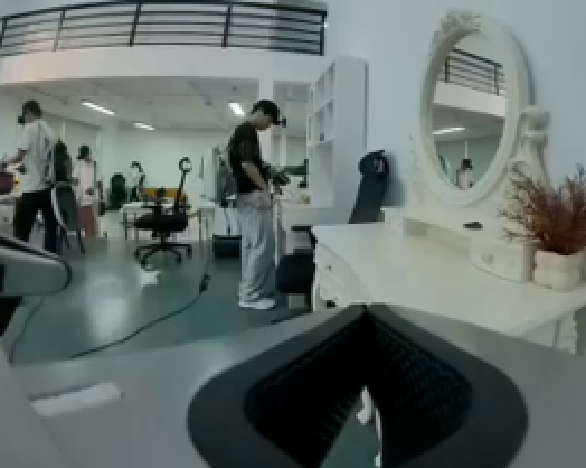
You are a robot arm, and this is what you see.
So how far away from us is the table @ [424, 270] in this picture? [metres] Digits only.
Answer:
0.65
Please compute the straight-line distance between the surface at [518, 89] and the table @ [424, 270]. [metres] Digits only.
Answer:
0.55
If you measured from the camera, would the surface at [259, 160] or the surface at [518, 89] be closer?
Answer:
surface at [518, 89]
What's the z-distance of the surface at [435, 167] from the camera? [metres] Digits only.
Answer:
0.94
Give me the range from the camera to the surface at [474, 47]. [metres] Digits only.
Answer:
0.65
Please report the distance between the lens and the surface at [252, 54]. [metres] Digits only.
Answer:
3.53
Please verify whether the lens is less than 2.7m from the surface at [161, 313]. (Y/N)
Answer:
Y.
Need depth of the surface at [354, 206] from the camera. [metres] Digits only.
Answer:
1.95
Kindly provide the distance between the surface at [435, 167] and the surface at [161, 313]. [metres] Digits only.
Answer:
2.02
